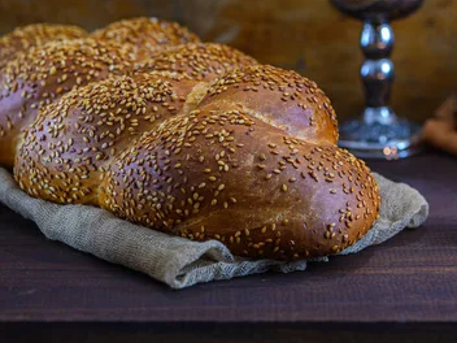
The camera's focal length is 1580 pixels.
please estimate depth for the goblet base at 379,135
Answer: 83.6 centimetres
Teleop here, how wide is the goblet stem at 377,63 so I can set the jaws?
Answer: 1.6 centimetres
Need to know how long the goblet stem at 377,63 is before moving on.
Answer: 5.0 centimetres
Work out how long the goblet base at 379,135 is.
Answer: 4.2 centimetres
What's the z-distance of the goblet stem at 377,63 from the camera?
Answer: 83.7 centimetres
